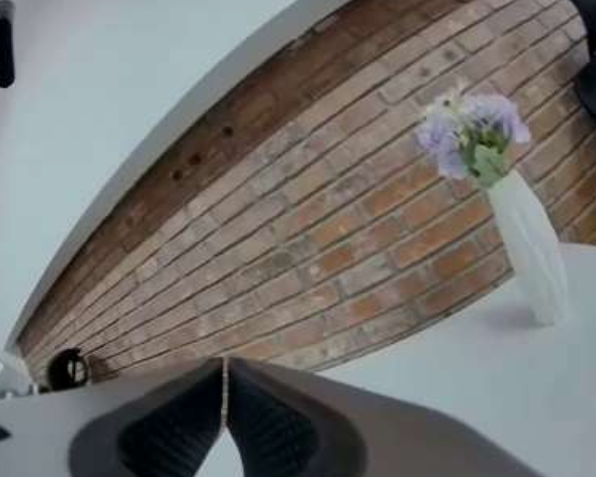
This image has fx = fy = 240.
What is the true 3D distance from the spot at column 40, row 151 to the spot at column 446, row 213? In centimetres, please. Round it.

134 centimetres

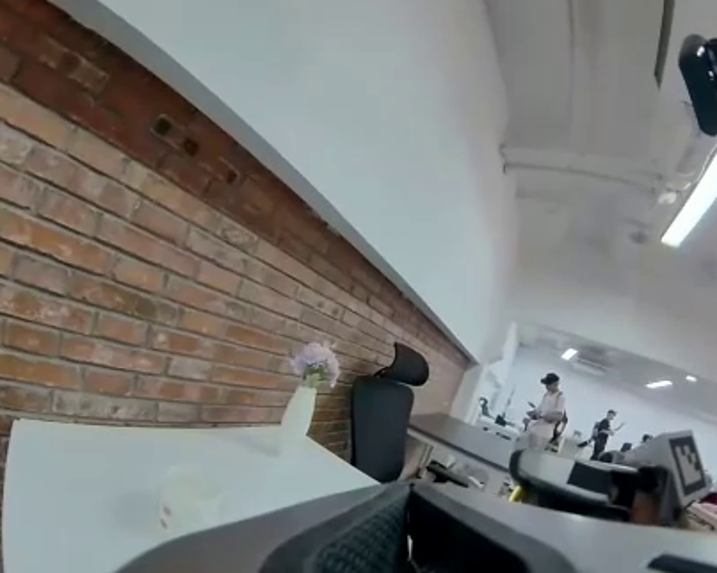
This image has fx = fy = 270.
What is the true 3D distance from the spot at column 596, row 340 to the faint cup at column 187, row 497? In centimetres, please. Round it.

376 centimetres

